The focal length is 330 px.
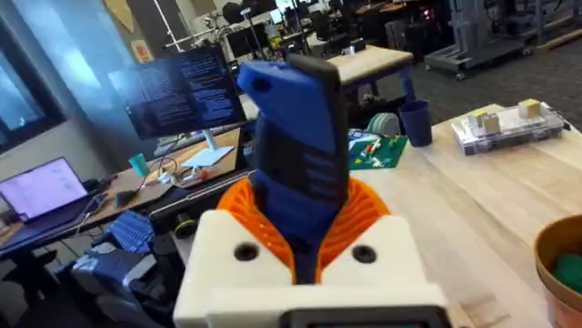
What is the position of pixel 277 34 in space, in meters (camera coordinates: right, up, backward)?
(-0.235, 1.701, -4.522)

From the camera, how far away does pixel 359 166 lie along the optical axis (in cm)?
86.5

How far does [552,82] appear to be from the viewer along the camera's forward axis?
106.61 inches

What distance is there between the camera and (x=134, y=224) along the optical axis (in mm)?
1035

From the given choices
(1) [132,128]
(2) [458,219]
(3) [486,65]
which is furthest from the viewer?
(3) [486,65]

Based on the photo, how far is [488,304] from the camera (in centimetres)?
43.1

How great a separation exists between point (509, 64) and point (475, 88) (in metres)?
0.629

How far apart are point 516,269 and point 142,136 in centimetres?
164.9

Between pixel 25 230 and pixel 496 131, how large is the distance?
204.6 centimetres

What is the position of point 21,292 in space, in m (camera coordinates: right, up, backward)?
(-1.398, -0.677, -1.699)

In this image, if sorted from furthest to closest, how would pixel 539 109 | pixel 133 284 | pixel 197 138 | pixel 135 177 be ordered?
pixel 197 138 → pixel 135 177 → pixel 539 109 → pixel 133 284

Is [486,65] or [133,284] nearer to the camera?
[133,284]

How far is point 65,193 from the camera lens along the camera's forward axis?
171.7 cm

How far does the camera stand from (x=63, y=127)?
2.819 m

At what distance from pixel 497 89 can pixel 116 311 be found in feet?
10.764

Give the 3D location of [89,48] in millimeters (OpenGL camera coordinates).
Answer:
(-1651, 889, -2670)

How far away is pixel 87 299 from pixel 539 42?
434.2 cm

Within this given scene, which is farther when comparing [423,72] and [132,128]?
[423,72]

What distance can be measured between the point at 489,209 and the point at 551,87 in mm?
2741

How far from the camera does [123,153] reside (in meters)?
3.077

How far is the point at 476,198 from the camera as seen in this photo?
0.619 meters

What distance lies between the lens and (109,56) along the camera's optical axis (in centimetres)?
271.9

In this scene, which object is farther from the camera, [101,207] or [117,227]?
[101,207]
